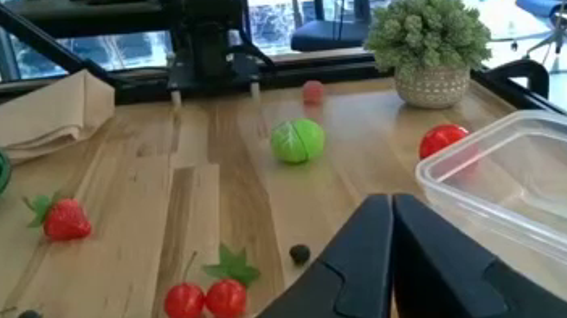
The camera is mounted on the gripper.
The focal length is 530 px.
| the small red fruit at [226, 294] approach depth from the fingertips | 6.7 inches. |
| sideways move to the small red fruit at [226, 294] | 3.2 inches left. |
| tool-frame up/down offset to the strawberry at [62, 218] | 6.1 inches down. |
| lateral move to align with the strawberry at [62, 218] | 9.1 inches left. |
